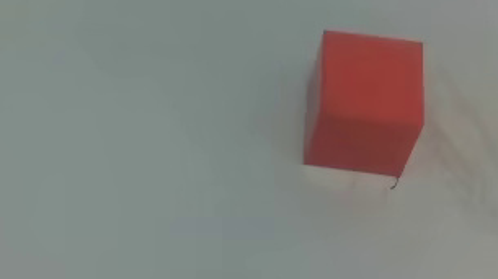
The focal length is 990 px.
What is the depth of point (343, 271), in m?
0.360
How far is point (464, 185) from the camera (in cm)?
38.5
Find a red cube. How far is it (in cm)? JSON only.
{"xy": [364, 105], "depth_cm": 36.3}
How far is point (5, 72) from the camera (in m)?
0.405
